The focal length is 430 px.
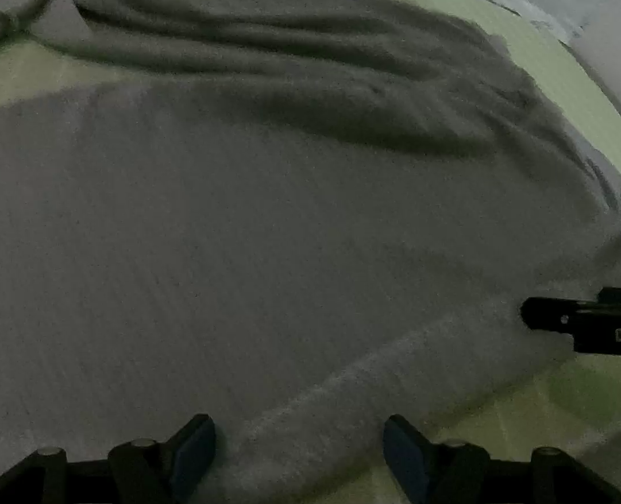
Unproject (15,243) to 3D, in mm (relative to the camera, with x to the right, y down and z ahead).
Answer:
(-131, -9, 159)

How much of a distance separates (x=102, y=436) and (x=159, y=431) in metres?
0.022

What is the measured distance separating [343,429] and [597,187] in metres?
0.345

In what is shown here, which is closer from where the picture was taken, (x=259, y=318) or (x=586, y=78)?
(x=259, y=318)

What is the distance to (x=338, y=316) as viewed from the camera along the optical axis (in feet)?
0.605

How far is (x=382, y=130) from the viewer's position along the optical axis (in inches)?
10.22

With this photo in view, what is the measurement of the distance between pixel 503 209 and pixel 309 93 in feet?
0.473

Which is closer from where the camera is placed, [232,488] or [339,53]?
[232,488]

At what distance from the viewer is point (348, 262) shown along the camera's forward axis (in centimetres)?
20.1

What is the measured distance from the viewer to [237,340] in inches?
6.53

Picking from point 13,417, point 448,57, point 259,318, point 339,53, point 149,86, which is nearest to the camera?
point 13,417

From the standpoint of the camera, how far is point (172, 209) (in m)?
0.191

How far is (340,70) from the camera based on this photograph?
274 mm

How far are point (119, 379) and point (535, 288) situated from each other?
0.228 m

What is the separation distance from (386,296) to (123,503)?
0.501ft

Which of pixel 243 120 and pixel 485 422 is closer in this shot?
pixel 485 422

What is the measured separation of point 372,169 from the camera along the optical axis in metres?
0.243

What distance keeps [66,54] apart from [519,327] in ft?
1.079

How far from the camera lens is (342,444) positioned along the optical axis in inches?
5.63

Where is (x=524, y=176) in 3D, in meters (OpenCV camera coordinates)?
(0.163, -0.063, 0.297)

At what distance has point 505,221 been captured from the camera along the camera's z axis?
25.8 cm

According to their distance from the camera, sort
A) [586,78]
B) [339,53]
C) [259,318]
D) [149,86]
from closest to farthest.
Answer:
[259,318]
[149,86]
[339,53]
[586,78]

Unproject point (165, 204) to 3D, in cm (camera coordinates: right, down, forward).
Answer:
(-6.7, -2.4, 19.2)
